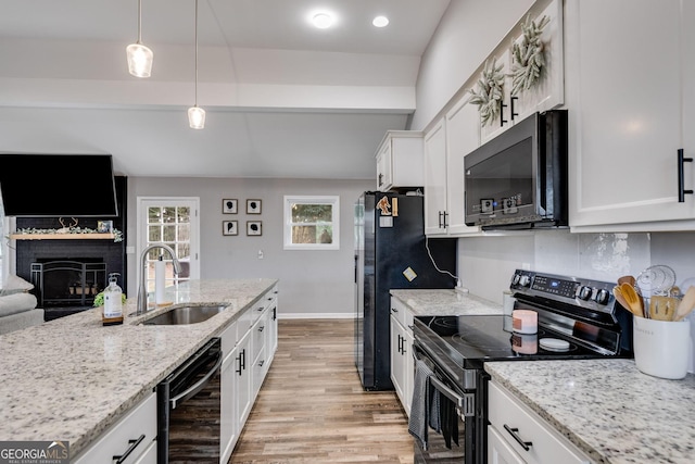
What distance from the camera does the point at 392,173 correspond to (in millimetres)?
3162

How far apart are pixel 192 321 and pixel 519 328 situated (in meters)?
1.94

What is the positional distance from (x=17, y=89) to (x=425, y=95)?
3.82m

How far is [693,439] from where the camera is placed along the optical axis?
75 cm

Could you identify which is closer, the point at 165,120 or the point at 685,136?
the point at 685,136

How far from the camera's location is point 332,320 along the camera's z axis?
5.48 metres

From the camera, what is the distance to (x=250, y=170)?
208 inches

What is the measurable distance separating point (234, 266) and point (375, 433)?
12.5 feet

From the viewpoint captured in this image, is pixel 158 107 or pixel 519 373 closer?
pixel 519 373

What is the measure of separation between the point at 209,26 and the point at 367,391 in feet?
11.0

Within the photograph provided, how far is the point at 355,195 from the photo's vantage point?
5629 mm

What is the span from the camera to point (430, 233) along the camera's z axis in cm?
280

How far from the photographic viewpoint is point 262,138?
4.53 meters

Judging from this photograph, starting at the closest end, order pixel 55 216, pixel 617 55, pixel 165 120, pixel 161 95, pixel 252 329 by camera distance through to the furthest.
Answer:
pixel 617 55
pixel 252 329
pixel 161 95
pixel 165 120
pixel 55 216

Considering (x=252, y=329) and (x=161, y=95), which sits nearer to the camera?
(x=252, y=329)

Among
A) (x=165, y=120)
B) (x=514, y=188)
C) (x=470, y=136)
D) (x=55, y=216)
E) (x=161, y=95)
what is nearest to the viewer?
(x=514, y=188)

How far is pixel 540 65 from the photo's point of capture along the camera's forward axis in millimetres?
1350

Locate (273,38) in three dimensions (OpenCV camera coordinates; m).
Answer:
(-0.67, -1.73, 3.17)

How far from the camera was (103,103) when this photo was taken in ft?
11.3

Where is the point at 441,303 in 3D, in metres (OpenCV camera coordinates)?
(0.63, 0.48, 2.36)

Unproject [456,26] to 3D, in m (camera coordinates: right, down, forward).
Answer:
(0.76, -1.44, 2.47)

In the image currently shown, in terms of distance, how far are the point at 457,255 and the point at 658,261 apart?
1810 mm

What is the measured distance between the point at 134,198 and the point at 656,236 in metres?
6.12
